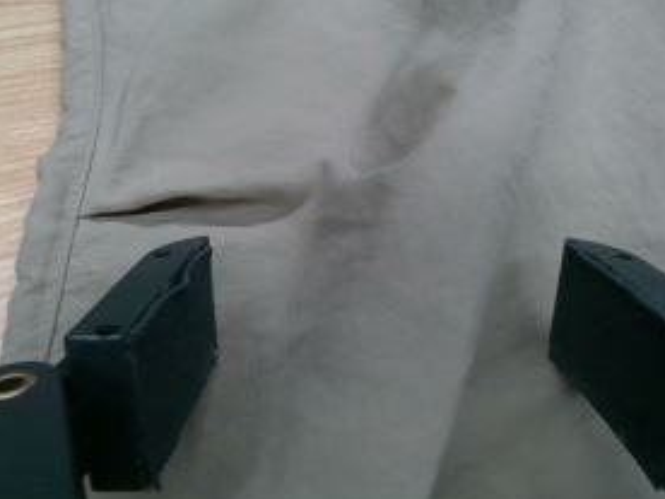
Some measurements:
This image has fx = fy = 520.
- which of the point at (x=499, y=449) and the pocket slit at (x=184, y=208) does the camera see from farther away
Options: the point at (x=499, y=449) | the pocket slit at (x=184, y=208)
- the pocket slit at (x=184, y=208)
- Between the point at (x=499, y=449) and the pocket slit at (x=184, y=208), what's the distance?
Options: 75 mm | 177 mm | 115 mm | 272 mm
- 75 mm
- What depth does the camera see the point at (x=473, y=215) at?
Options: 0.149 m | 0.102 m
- 0.102 m
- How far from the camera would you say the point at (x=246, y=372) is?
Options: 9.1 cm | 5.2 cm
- 9.1 cm
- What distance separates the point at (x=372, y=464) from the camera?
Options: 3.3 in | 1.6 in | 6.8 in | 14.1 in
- 3.3 in
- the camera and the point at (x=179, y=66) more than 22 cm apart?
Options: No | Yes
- No
